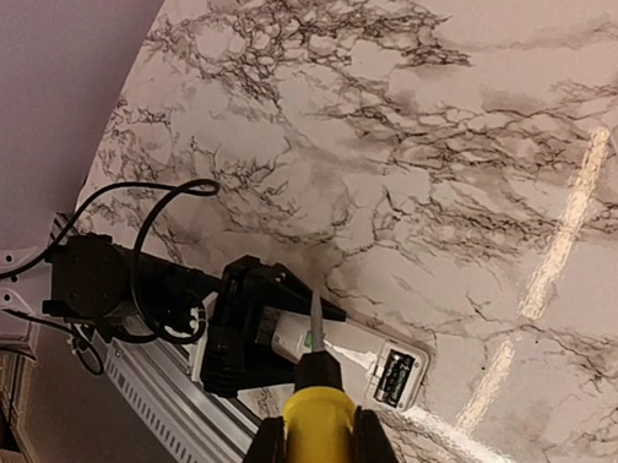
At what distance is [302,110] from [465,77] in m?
0.17

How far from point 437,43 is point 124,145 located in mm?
479

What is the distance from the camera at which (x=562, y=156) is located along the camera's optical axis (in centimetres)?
27.8

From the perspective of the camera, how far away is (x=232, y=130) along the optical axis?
470mm

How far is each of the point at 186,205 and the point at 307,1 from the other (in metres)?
0.28

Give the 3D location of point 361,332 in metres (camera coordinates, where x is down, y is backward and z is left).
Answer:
(0.085, -0.349, -0.044)

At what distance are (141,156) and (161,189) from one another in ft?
0.27

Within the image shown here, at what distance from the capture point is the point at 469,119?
12.72 inches

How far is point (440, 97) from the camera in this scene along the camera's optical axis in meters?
0.34

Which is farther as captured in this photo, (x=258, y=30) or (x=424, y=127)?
(x=258, y=30)

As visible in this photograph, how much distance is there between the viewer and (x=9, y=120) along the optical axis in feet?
1.85

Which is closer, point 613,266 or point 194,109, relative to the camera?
point 613,266

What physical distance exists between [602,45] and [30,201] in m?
0.84

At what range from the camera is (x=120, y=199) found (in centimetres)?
58.3

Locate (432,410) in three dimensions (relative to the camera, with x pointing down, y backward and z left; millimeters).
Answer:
(143, -306, -98)

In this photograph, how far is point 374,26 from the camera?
38.5 cm

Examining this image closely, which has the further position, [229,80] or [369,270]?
[229,80]

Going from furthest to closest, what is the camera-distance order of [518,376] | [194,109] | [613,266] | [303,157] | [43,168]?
[43,168] → [194,109] → [303,157] → [518,376] → [613,266]

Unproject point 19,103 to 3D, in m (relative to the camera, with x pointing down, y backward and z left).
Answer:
(-0.209, -0.567, 0.482)

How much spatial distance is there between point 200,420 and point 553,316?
375 millimetres

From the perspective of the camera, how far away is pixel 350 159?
381 mm

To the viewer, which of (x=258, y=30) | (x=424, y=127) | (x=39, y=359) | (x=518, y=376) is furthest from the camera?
(x=39, y=359)

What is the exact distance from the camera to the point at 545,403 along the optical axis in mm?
260
